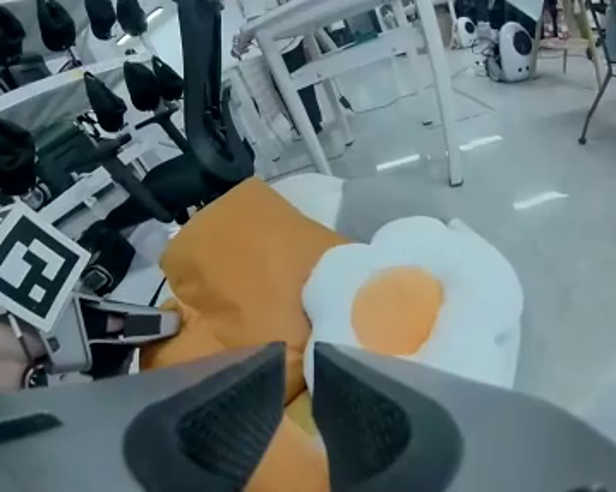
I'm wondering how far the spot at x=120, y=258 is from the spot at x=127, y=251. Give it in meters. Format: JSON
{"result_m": 0.080}
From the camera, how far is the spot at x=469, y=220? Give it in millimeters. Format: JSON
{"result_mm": 810}
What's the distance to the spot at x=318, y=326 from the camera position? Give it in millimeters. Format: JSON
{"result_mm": 375}
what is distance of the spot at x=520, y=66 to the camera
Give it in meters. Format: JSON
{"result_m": 1.296}
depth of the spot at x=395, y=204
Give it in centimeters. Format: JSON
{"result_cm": 52.9}
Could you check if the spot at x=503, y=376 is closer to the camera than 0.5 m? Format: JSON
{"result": true}
